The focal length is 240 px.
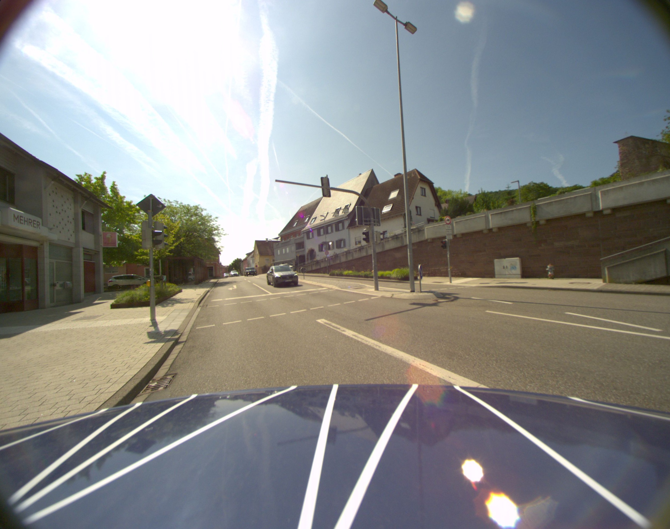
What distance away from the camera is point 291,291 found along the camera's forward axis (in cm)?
1526

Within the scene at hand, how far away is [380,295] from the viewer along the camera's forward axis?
1115 cm

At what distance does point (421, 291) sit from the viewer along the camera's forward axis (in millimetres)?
11709

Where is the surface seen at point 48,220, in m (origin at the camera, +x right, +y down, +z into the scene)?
(-11.94, -1.94, 9.75)

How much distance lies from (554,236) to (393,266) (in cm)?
1285

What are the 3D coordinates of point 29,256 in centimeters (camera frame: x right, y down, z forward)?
(-1173, -39, 898)

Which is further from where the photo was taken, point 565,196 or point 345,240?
point 345,240

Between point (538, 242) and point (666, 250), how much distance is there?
5511mm

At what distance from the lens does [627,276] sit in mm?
9911

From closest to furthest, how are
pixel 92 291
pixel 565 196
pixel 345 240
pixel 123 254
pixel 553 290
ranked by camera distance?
pixel 553 290 < pixel 92 291 < pixel 565 196 < pixel 123 254 < pixel 345 240

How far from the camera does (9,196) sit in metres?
9.33

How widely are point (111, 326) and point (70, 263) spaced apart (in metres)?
7.20

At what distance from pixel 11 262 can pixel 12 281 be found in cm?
78

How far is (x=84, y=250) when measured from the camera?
1223 cm

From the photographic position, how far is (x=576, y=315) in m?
5.83

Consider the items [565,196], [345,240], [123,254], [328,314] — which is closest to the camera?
[328,314]

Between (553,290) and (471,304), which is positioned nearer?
(471,304)

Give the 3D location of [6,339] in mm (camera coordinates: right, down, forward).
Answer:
(-8396, 1840, 5995)

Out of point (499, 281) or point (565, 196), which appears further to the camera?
point (499, 281)

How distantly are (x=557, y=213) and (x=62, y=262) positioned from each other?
2539 centimetres

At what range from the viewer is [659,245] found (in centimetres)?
1092

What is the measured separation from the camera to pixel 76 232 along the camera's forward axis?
1153 centimetres

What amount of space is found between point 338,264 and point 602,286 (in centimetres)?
2531
